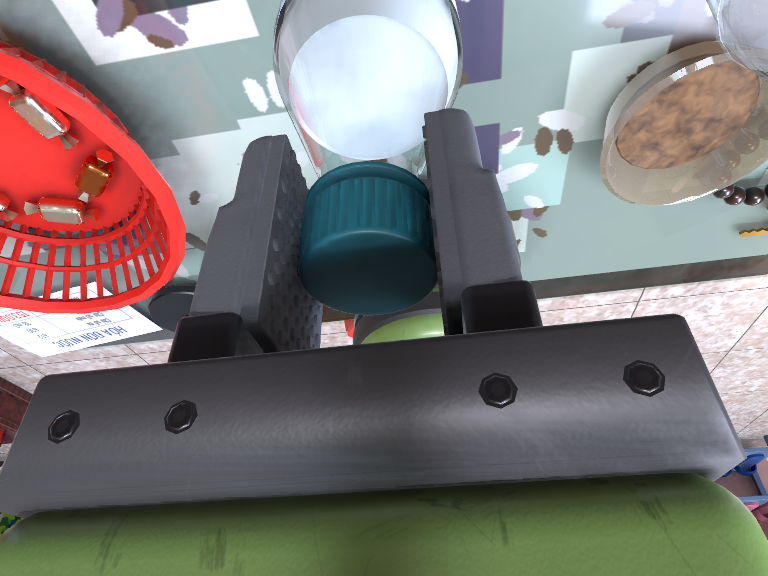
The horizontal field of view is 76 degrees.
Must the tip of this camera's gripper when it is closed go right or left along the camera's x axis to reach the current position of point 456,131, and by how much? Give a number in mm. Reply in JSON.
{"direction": "right", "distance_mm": 19}

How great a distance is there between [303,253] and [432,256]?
0.028 m

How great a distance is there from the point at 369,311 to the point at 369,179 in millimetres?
33

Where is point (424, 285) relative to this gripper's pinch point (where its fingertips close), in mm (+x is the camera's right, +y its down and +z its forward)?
(13, 27, -15)

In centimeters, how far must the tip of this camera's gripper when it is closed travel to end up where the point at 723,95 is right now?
35.8

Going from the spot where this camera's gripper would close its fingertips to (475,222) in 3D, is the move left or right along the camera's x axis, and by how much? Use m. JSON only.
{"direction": "right", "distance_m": 0.020}

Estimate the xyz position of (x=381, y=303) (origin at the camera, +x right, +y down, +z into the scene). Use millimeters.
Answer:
(-1, 4, 119)

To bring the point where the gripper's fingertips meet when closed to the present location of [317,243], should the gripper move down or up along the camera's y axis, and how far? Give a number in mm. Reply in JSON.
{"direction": "down", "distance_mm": 18}

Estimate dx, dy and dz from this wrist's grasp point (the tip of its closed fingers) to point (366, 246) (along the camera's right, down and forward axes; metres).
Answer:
(0.000, 0.019, -0.027)

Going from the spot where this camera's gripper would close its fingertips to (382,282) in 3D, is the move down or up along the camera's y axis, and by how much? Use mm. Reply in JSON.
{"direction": "down", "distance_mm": 26}

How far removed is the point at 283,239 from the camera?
102mm

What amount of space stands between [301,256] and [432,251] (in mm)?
28

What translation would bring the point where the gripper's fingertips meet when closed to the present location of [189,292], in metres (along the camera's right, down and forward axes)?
(-0.210, 0.032, 0.414)

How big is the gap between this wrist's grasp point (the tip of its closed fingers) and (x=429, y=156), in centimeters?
2.9

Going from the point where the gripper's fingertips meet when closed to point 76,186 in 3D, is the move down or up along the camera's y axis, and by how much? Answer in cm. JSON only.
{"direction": "up", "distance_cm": 5.6}

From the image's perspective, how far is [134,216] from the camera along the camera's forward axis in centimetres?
44.2

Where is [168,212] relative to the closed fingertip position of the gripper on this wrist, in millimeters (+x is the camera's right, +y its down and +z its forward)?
(-154, -28, 232)

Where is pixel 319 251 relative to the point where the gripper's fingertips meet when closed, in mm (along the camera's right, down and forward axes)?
(-10, 20, -26)

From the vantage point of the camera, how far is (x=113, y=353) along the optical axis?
163.5 cm

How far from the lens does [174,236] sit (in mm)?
381
